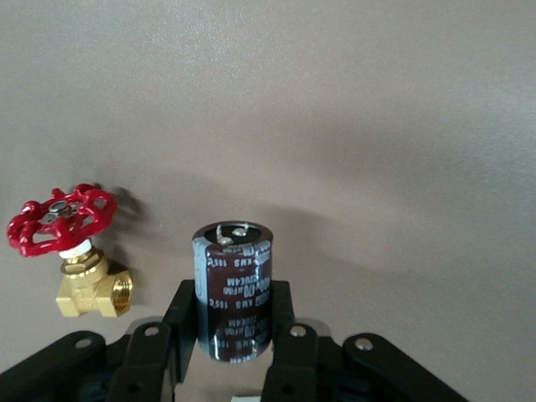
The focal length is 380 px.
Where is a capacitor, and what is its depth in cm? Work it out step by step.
Position in the image: (231, 249)
Opposite edges: (232, 221), (232, 362)
Apparent size = 362 - 221 = 141 px
Real size: about 5.4 cm
Depth = focal length * real size / apparent size = 380 * 5.4 / 141 = 14.6 cm
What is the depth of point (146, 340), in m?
0.113
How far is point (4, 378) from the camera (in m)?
0.094
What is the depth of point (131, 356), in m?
0.102
